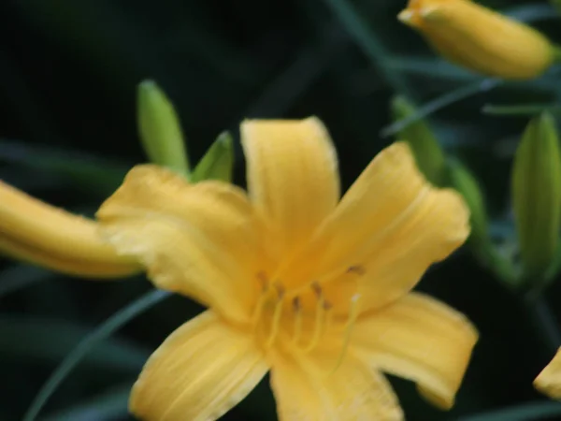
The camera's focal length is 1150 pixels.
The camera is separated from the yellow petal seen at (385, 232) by 23.3 cm.
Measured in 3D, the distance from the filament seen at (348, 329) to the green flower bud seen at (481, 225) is 5.3 cm.
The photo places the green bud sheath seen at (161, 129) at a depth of 25.8 cm.
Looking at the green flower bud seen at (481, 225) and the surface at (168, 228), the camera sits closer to the surface at (168, 228).
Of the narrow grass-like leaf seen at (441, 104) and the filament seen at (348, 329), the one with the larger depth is the narrow grass-like leaf.
